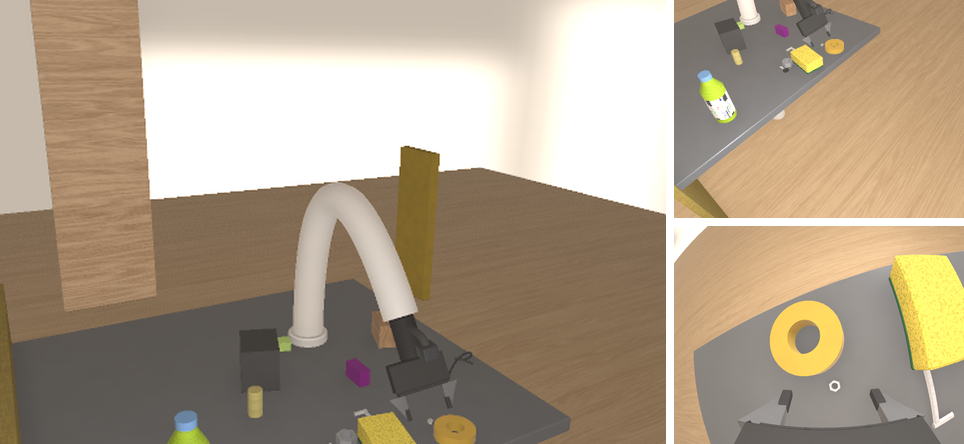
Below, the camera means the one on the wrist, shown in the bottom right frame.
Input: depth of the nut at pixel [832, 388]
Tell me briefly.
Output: Estimated at 128 mm.
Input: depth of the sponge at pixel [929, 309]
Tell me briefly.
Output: Estimated at 88 mm.
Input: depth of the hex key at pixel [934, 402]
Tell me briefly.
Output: Estimated at 97 mm.
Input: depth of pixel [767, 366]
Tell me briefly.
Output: Estimated at 154 mm.
